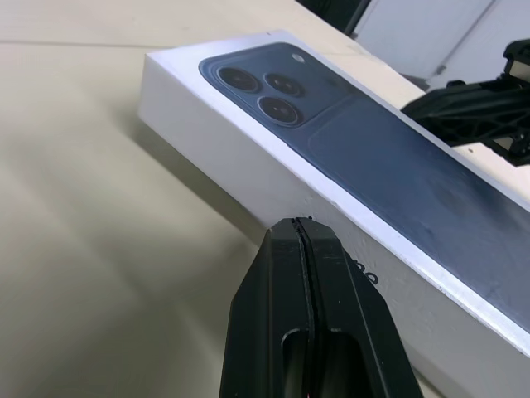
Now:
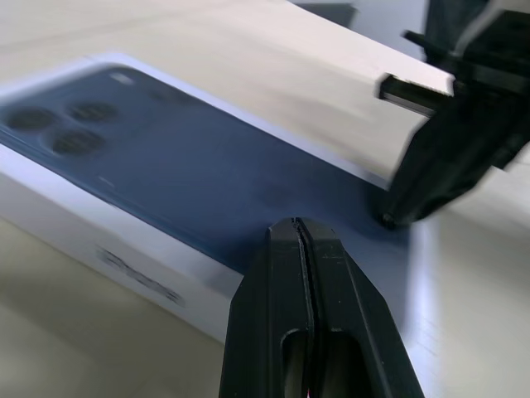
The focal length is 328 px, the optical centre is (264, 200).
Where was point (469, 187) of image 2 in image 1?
out of view
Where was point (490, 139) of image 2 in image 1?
out of view
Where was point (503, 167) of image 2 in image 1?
out of view
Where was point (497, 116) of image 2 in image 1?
out of view
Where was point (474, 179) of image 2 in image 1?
out of view
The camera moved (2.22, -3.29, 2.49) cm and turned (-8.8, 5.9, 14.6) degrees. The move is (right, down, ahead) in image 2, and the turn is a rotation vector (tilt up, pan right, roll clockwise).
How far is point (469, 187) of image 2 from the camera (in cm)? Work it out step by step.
Same point in image 1: out of view, so can't triangulate
Depth ≈ 12.3 cm
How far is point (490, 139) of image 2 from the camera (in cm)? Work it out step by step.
Same point in image 1: out of view, so can't triangulate
Depth ≈ 12.1 cm
